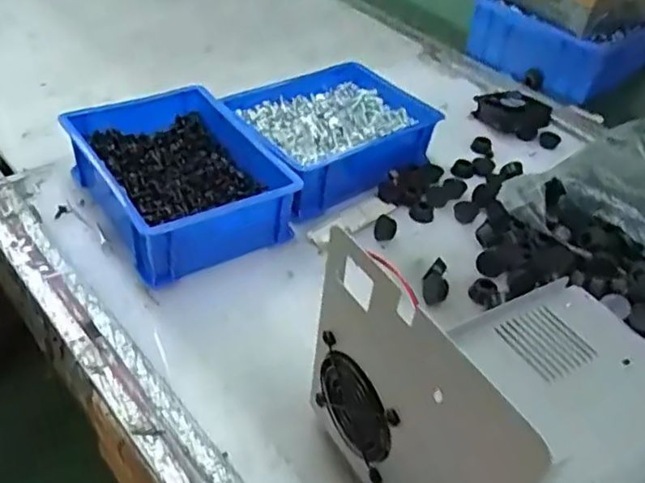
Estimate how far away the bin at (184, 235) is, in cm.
59.4
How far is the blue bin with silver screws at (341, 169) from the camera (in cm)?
67.8
